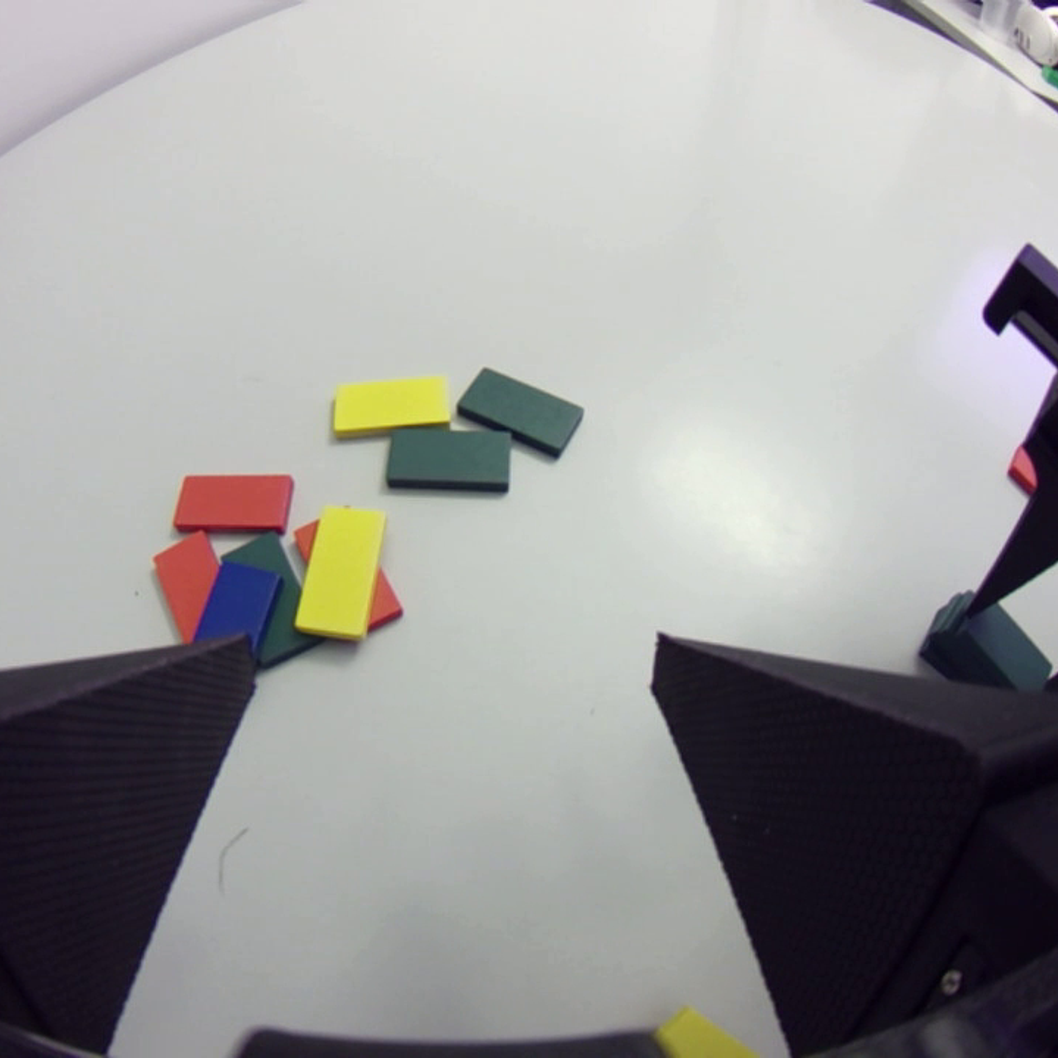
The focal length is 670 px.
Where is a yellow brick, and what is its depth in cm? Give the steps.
Position in the image: (390, 406)
Endpoints: (333, 412), (447, 399)
Span in pixels = √((447 − 333)² + (412 − 399)²) = 115 px
Physical span ≈ 4.2 cm
Depth = focal length × physical span ÷ span in pixels = 670 × 4.2 ÷ 115 = 24.5 cm
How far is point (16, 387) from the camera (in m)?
0.273
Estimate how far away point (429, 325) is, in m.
0.271
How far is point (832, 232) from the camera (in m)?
0.299
